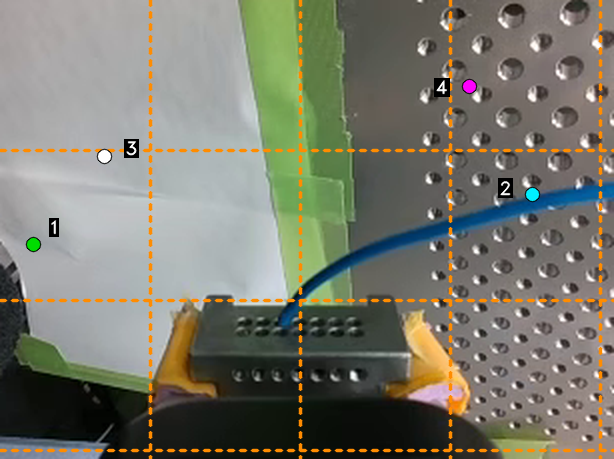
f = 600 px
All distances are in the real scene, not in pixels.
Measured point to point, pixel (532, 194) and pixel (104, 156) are twenty-three centimetres apart.
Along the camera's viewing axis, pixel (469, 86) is twenty-four centimetres out.
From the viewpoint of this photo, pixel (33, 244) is forty-five centimetres away.
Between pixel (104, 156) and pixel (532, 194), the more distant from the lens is pixel (104, 156).
